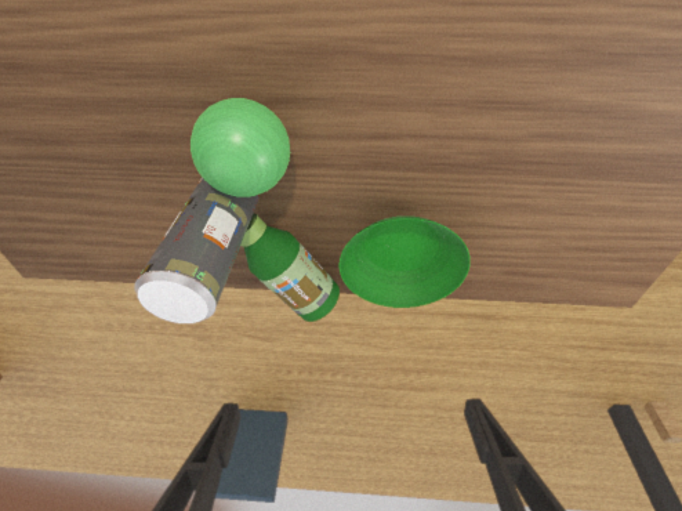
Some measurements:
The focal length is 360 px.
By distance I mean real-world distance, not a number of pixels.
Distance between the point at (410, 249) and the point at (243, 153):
20 cm
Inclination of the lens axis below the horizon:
45°
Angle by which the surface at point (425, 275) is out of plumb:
41°
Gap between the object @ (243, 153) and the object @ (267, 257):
4 cm
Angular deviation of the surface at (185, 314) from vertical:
90°
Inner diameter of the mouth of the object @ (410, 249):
12 cm
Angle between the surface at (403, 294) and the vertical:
35°
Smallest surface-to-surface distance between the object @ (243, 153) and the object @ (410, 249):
8 cm
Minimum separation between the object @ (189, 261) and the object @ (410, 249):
9 cm
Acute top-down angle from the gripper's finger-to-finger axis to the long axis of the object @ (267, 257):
59°
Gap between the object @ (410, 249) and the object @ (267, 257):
2 cm
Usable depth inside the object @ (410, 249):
3 cm
